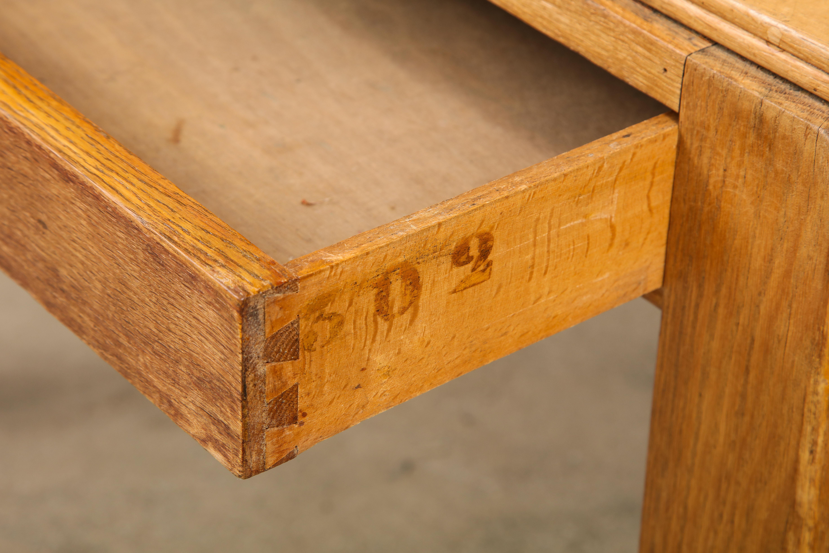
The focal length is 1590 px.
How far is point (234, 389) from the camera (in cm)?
61.1
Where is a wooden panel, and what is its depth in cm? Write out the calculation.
Position in the image: (468, 280)
Opposite edges: (269, 390), (671, 171)
Size in the image = √((671 − 269)² + (390 − 171)²) = 458 px
Physical size ≈ 19.0 cm
Distance from the camera = focal length × physical size ÷ size in the image = 1590 × 19.0 ÷ 458 = 66.0 cm
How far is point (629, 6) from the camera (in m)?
0.720
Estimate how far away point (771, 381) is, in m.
0.734
